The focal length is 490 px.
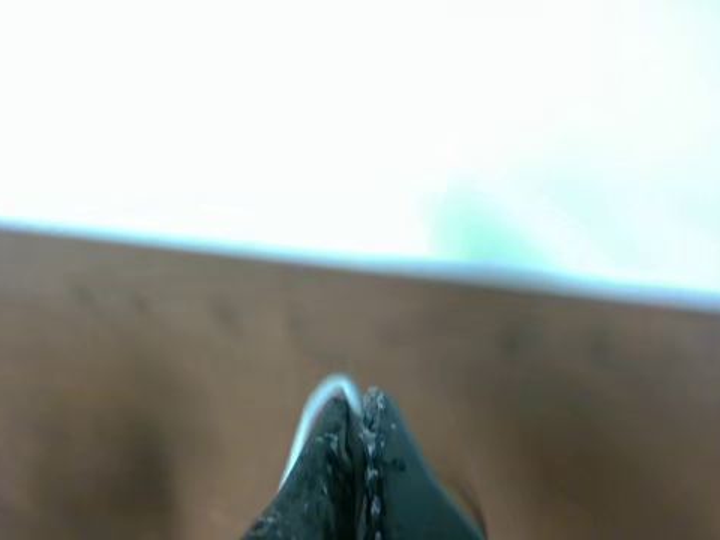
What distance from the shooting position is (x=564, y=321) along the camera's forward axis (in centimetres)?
57.7

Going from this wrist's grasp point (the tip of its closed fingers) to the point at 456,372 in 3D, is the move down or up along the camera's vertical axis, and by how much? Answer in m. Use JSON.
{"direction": "down", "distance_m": 0.078}

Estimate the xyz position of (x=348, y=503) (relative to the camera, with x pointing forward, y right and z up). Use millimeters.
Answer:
(62, -1, -30)

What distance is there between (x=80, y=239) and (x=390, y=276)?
457mm

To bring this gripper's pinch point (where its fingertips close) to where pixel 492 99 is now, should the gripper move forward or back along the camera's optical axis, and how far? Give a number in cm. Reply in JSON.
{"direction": "forward", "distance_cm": 33.6}

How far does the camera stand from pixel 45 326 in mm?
597

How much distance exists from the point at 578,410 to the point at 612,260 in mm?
166

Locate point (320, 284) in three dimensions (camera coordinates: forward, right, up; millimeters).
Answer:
(630, -52, -18)

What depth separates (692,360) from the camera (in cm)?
53.8

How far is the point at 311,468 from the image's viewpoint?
0.07 meters

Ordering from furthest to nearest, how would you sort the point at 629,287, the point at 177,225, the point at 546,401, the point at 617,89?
1. the point at 177,225
2. the point at 629,287
3. the point at 546,401
4. the point at 617,89

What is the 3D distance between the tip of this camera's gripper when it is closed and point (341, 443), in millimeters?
22

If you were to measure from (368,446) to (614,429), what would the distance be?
0.50 m

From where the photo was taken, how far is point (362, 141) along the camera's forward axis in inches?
19.08

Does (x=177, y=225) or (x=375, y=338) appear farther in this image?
(x=177, y=225)

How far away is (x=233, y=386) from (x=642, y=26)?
50.0 cm

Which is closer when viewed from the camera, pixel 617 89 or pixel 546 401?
pixel 617 89

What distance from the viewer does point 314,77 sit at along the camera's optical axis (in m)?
0.45

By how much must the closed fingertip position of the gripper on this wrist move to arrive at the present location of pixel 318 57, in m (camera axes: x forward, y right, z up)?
(0.337, -0.034, 0.224)

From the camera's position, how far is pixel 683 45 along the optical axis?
14.76 inches

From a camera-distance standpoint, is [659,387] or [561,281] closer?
[659,387]

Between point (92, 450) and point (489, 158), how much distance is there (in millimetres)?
494

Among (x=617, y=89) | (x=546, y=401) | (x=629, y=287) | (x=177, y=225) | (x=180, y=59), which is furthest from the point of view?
(x=177, y=225)

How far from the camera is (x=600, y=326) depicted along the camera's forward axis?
57.3cm

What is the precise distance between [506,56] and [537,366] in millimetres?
323

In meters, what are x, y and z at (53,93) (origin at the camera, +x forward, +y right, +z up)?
(0.514, -0.333, 0.191)

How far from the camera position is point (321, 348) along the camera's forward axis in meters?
0.56
